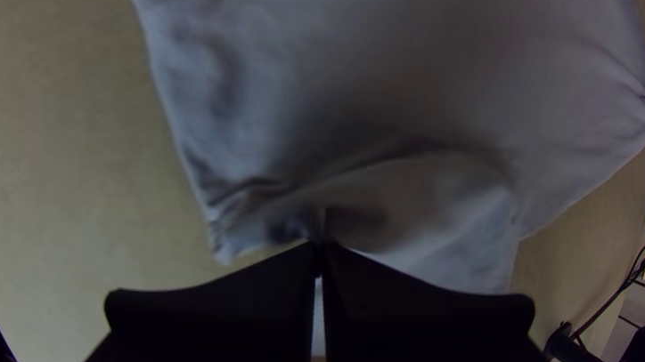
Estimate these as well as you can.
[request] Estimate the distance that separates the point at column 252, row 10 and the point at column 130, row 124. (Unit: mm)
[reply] 83 millimetres.
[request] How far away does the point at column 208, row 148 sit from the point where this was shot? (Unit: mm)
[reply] 134 millimetres.
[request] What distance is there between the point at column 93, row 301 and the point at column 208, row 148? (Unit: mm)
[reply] 126 millimetres.
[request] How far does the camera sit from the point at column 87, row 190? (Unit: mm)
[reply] 132 millimetres.
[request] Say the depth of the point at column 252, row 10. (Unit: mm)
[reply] 125 millimetres.
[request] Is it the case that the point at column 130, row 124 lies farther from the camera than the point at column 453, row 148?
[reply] No.
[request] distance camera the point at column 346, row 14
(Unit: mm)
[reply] 137 millimetres.
